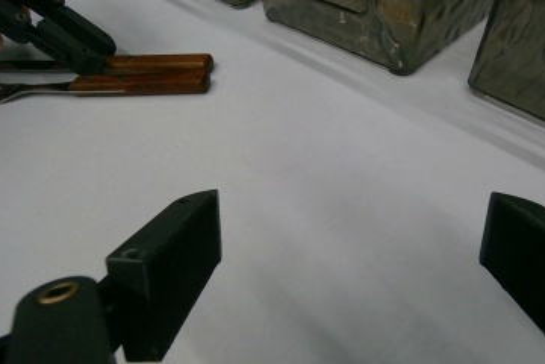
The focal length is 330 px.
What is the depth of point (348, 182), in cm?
16.4
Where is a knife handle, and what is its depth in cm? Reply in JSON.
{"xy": [177, 82], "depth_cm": 21.8}
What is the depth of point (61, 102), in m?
0.230
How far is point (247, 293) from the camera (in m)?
0.132
